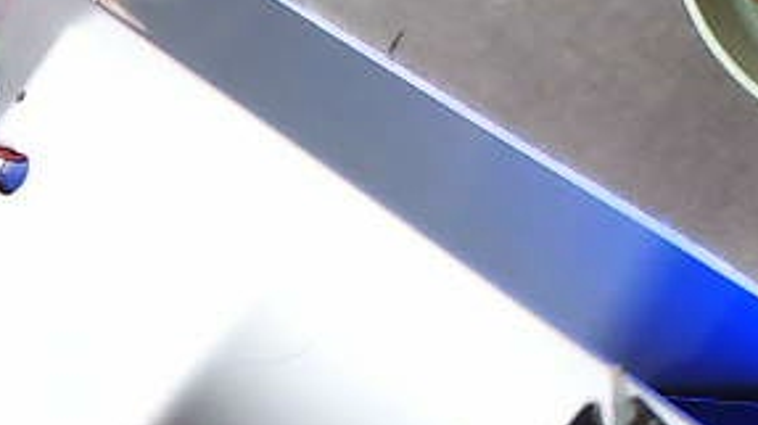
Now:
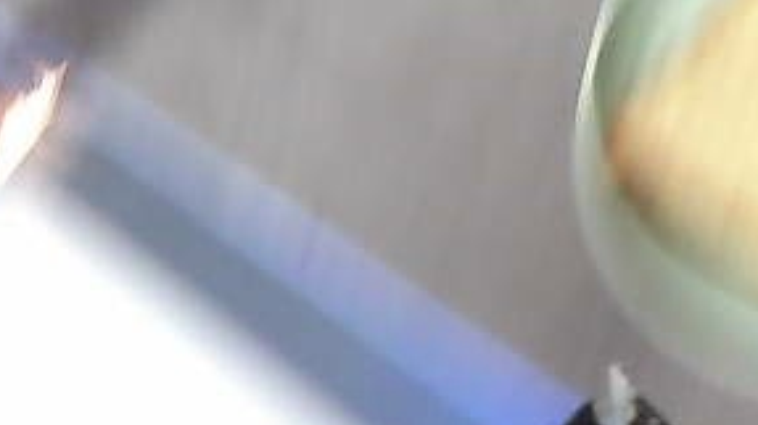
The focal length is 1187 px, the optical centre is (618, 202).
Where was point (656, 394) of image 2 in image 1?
[753, 218]
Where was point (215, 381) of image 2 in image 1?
[301, 223]
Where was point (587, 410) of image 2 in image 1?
on the gripper
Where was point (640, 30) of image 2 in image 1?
out of view
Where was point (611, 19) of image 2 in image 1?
out of view
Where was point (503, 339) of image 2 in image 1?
[590, 168]
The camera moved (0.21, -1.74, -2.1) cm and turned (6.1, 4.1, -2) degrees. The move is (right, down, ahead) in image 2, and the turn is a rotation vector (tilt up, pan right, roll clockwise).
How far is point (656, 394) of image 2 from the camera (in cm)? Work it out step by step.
Same point in image 1: (753, 218)
Lens distortion: small
Without the rotation = (753, 218) rotated by (-6.1, -4.1, 2) degrees = (665, 348)
Disparity in y = 348 - 394 = -46 px
Pixels from centre = 348 - 202 = 146 px
Depth = (focal length * move down - pixels from centre * move ahead) / disparity = (1187 * (-1.74) - 146 * (-2.1)) / (-46) = (-2065.38 - (-306.6)) / (-46) = -1758.78 / (-46) = 38.2 cm
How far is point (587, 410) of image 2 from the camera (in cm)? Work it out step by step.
Same point in image 1: it moves with the camera, so can't triangulate
Estimated depth ≈ 12.8 cm
